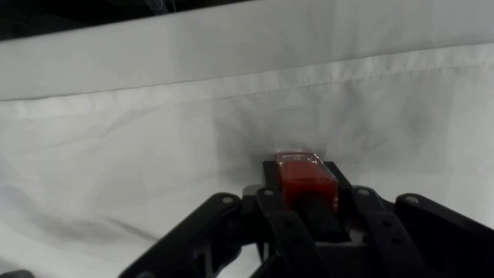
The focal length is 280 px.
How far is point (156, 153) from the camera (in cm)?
17.4
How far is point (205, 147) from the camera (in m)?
0.174
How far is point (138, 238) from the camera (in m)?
0.189
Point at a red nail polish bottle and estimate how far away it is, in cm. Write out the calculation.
Pixel: (308, 181)
Endpoints: (279, 177), (337, 182)
Apparent span = √((337 - 279)² + (182 - 177)²) = 58 px
True span ≈ 2.8 cm
Depth = focal length · true span / apparent span = 280 · 2.8 / 58 = 13.5 cm
